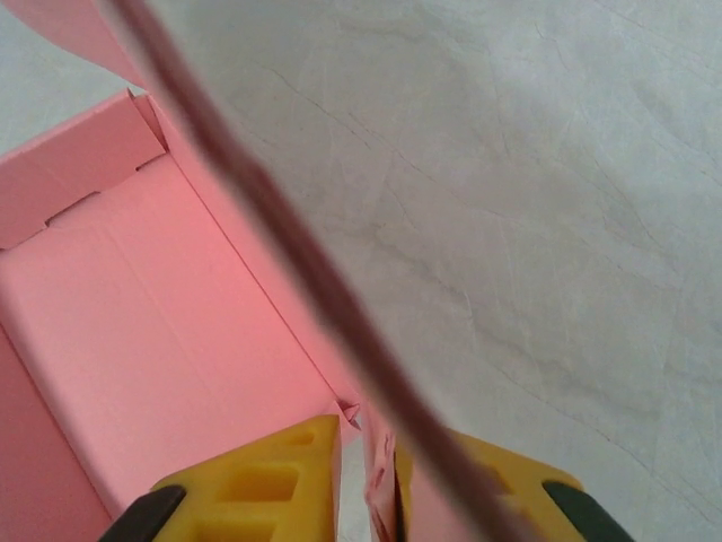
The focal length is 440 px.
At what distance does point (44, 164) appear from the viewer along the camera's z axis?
0.17m

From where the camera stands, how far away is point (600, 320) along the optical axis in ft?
0.67

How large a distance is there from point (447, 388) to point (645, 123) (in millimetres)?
172

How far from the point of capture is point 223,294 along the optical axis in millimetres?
193

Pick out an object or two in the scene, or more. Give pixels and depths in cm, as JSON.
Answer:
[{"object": "paper box", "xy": [147, 339], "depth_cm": 18.8}]

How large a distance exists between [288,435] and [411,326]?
12.4 centimetres

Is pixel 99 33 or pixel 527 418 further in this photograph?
pixel 99 33

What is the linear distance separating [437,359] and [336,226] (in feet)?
0.25

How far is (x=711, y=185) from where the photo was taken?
22.2 centimetres

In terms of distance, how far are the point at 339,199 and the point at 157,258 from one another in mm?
86

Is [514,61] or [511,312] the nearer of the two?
[511,312]

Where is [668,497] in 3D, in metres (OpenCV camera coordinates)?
(0.135, 0.097, 0.190)

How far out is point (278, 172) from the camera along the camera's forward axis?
0.21 metres

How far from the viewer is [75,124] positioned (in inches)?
6.68

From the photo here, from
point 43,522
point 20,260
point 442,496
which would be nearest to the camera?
point 442,496

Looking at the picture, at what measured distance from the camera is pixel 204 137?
0.21m

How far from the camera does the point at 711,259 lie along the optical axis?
0.21 metres

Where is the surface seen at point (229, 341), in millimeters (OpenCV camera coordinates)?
(-54, 29, 189)
